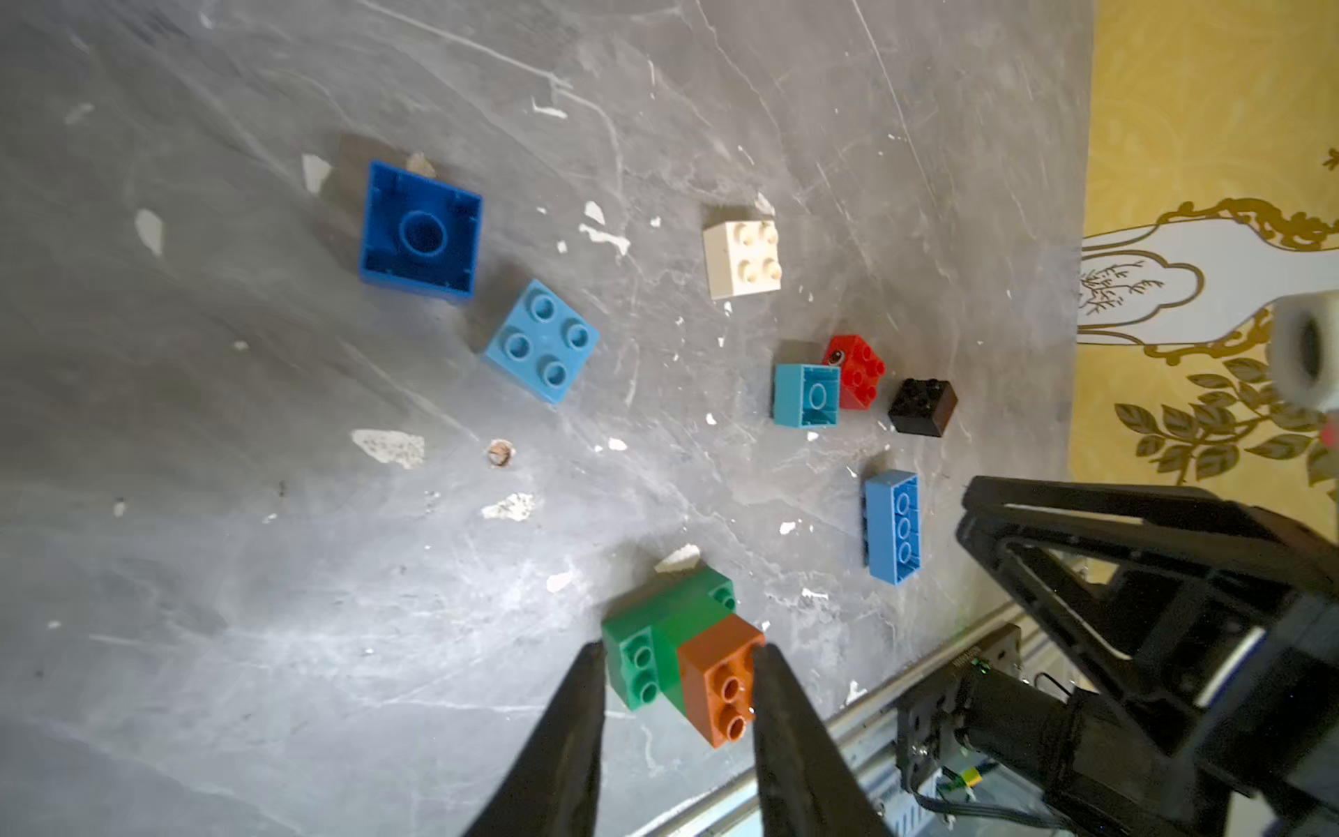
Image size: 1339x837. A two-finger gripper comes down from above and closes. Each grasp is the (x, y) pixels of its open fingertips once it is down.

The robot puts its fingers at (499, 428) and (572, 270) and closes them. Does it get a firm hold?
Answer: Yes

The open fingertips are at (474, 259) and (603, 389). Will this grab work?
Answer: No

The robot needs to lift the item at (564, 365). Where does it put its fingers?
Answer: [[489, 417], [578, 281]]

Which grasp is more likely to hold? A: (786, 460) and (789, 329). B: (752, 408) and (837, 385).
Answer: A

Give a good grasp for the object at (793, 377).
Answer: [[796, 462], [799, 329]]

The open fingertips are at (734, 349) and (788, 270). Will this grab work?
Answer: No

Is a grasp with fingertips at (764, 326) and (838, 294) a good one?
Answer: No

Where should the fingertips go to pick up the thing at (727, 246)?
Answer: [[684, 319], [771, 203]]

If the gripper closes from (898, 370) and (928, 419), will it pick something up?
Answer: Yes

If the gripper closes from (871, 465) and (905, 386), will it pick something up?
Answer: No

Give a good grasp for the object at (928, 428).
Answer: [[894, 445], [925, 370]]

